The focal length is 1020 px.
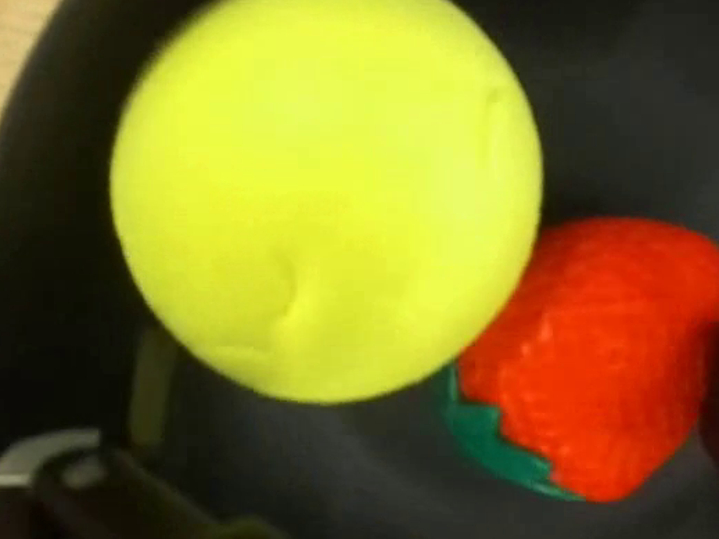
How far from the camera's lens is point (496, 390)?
6.39 inches

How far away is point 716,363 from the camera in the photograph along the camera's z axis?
161mm

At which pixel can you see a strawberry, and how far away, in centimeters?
(615, 351), 15.9 centimeters

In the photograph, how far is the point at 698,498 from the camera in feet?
0.647

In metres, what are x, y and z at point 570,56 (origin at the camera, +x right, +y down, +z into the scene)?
(0.035, -0.036, 0.177)

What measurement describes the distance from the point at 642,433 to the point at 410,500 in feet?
0.176

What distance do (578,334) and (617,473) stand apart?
2.5 centimetres

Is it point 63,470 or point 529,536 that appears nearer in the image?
point 63,470

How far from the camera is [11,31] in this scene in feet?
0.614

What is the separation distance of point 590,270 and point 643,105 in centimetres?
3.6

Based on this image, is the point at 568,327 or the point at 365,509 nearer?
the point at 568,327

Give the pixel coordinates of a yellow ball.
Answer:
(326,184)

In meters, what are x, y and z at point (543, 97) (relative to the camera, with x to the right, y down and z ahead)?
(0.032, -0.030, 0.181)

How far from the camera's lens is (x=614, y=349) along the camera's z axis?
0.159 m

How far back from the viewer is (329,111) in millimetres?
121

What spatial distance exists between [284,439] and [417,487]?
2.8 centimetres

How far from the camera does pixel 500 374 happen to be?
16.1 centimetres

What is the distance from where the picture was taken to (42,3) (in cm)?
18.5
